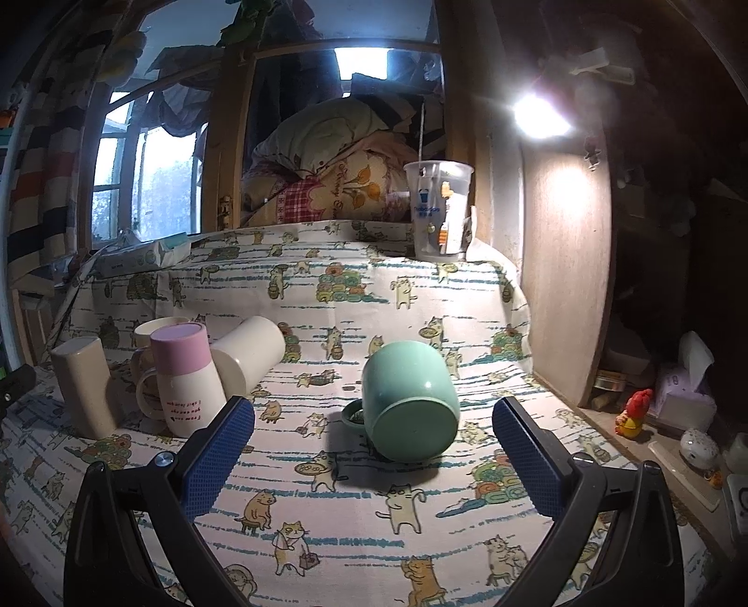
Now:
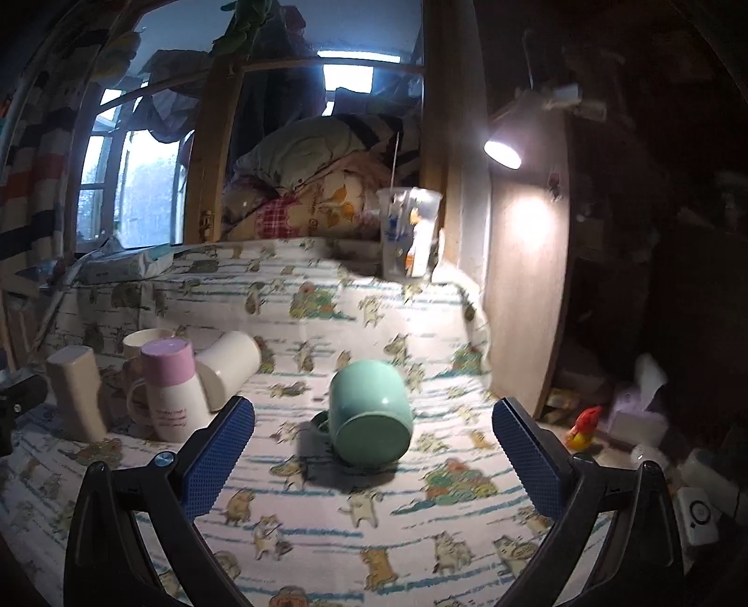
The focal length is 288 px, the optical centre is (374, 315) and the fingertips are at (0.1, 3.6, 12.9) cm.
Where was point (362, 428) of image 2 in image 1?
[403, 416]
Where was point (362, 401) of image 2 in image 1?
[402, 386]
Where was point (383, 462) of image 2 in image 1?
[426, 456]
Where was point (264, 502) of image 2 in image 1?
[287, 505]
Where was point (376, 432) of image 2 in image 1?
[419, 420]
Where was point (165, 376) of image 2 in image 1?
[176, 364]
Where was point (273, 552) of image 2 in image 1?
[297, 565]
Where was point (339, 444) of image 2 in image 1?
[376, 436]
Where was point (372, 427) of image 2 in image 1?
[414, 415]
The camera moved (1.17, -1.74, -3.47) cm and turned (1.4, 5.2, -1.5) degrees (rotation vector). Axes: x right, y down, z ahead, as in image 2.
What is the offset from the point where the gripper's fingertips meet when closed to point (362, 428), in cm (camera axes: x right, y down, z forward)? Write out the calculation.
Match in image 1: (403, 416)
Lens distortion: too large to triangulate
Depth: about 24.4 cm
Right of the camera: about -1.1 cm
Down from the camera: about 10.1 cm
Offset = (right, down, depth) - fingertips = (-1.1, 10.1, 24.4) - (0.1, 3.6, 12.9) = (-1.2, 6.5, 11.5) cm
Between the fingers? no
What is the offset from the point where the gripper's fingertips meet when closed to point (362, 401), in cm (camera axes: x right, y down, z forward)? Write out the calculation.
Match in image 1: (402, 386)
Lens distortion: too large to triangulate
Depth: about 25.6 cm
Right of the camera: about -1.1 cm
Down from the camera: about 7.9 cm
Offset = (right, down, depth) - fingertips = (-1.1, 7.9, 25.6) - (0.1, 3.6, 12.9) = (-1.2, 4.3, 12.7) cm
Between the fingers? no
